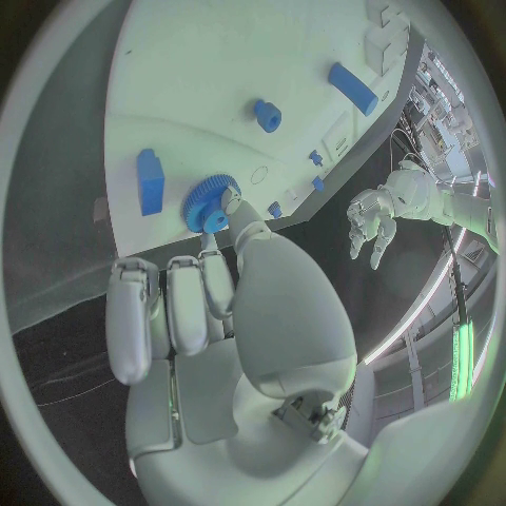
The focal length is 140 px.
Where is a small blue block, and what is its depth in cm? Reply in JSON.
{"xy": [150, 176], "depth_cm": 5.5}
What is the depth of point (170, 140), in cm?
6.8
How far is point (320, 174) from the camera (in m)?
0.281
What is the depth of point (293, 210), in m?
0.385
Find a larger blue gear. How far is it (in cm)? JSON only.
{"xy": [199, 208], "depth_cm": 11.9}
